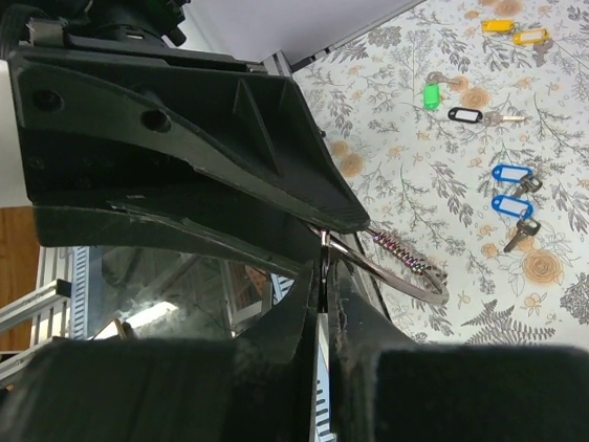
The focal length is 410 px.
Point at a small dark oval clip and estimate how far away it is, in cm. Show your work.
Pixel: (464, 115)
Endpoints: (449, 112), (482, 118)
Span in the image = √((482 - 449)² + (118 - 112)²) = 34 px
Actual span ≈ 4.7 cm
Depth = focal length · actual span / span in the image = 410 · 4.7 / 34 = 56.7 cm
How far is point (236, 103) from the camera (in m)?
0.169
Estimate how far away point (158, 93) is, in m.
0.150
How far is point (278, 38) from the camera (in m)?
0.775
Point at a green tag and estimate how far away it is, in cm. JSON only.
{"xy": [432, 90], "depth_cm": 61.8}
